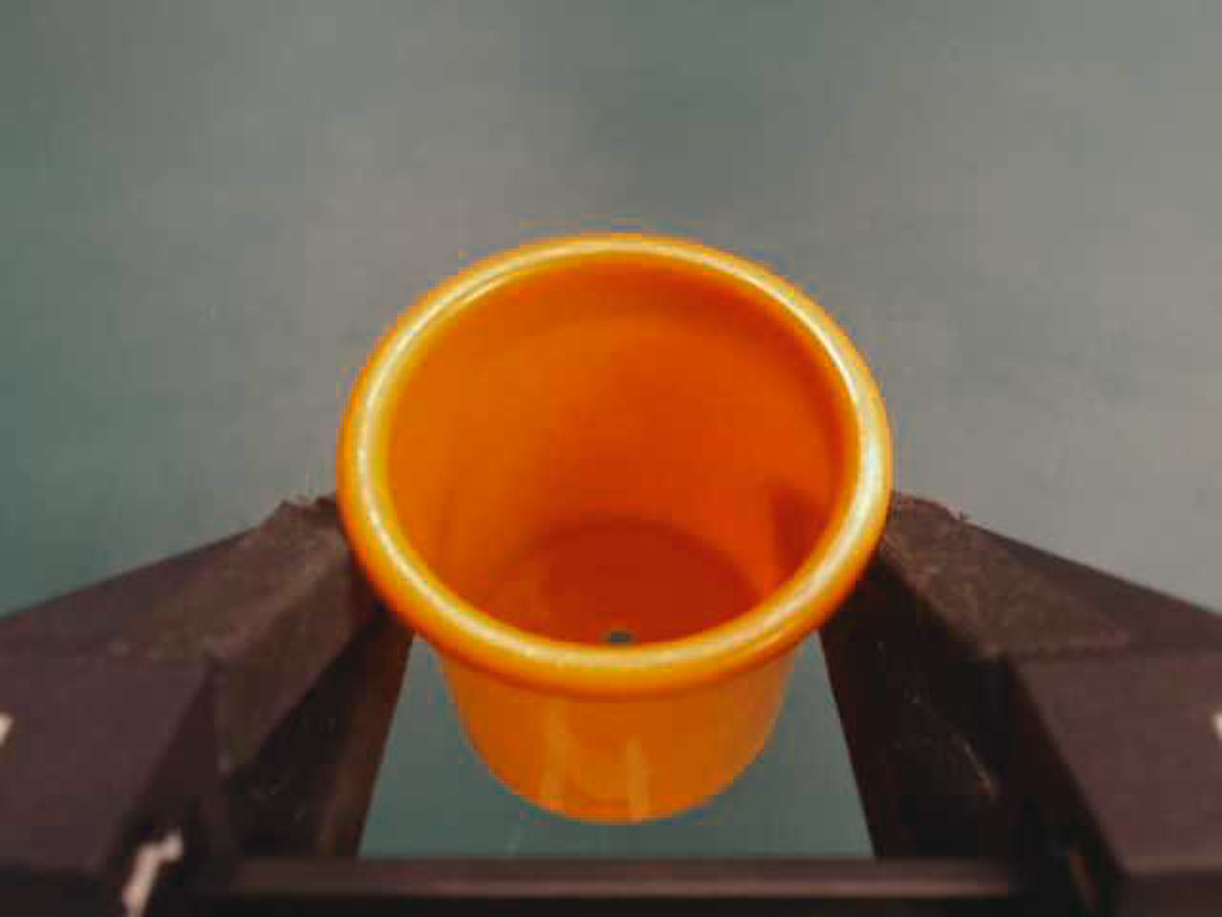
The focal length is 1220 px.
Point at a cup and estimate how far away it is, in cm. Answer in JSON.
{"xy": [615, 497], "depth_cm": 16.2}
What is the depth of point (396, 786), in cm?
26.2
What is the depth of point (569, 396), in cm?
15.3
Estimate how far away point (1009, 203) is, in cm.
34.6
